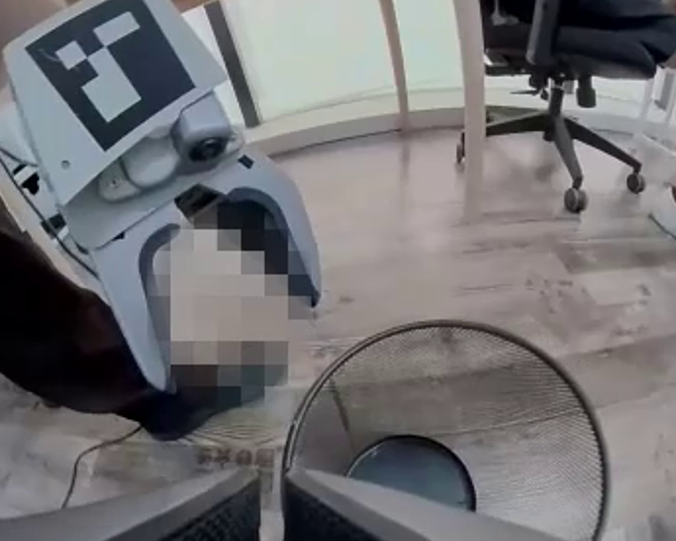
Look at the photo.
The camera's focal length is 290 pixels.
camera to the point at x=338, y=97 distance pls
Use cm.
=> 147.0 centimeters
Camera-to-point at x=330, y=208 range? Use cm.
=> 91.0 centimeters
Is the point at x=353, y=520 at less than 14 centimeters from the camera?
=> Yes
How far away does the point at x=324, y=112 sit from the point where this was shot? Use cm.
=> 138.6 centimeters
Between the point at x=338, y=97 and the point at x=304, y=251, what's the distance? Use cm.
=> 154.5 centimeters
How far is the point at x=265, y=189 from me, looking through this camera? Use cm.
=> 17.4 centimeters
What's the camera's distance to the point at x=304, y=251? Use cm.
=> 19.4 centimeters
